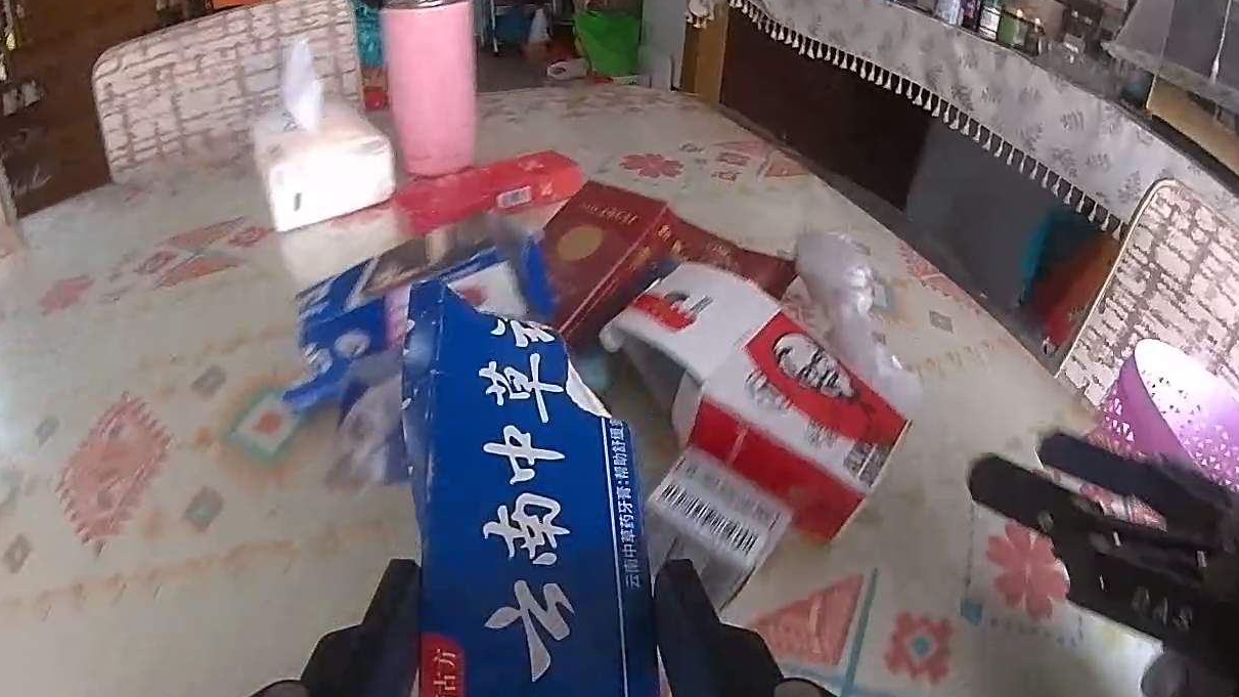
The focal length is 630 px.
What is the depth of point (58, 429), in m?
0.292
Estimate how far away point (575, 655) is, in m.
0.108
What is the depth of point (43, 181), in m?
2.213
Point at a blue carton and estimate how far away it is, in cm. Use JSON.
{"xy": [537, 607], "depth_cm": 11.2}
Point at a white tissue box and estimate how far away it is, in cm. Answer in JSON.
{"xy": [321, 173], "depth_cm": 41.1}
